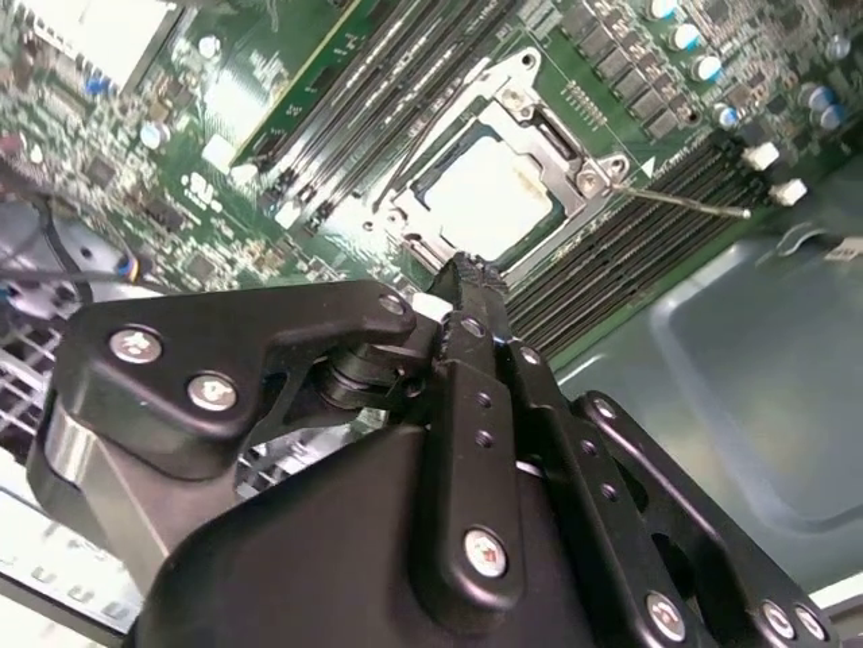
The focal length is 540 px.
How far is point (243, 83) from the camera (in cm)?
21.4
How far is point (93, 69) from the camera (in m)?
0.215
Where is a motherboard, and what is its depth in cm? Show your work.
Pixel: (588, 145)
Edge pixels: (28, 178), (819, 178)
Size in the image = 819 - 28 = 791 px
Real size: about 34.2 cm
Distance from the camera = focal length * real size / size in the image = 540 * 34.2 / 791 = 23.3 cm
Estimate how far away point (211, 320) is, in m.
0.080
